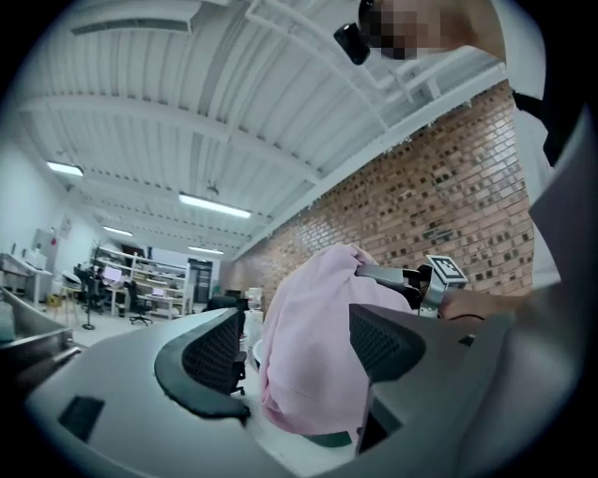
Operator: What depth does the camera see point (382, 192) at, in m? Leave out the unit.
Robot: 1.16
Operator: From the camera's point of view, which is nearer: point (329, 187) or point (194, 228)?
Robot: point (329, 187)
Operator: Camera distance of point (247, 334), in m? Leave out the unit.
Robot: 2.18
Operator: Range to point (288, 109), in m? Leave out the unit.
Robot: 1.16
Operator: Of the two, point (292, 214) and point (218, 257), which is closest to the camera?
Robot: point (292, 214)
